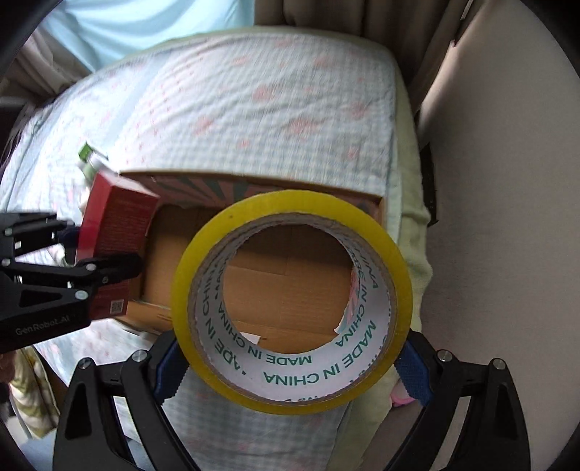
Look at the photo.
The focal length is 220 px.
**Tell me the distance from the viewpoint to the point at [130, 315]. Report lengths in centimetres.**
About 20 centimetres.

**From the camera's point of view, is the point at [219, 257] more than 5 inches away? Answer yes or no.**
no

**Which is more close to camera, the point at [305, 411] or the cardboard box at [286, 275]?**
The point at [305, 411] is nearer.

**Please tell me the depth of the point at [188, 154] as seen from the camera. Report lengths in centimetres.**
Estimated at 32 centimetres.

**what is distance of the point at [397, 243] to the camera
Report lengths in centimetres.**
Approximately 28 centimetres.

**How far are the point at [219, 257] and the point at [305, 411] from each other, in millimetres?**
I get 78 millimetres.

